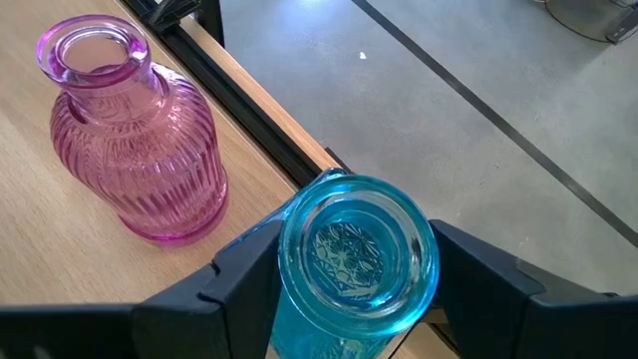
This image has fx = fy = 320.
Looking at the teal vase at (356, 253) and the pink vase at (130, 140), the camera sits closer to the teal vase.
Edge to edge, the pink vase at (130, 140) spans 5.8 cm.
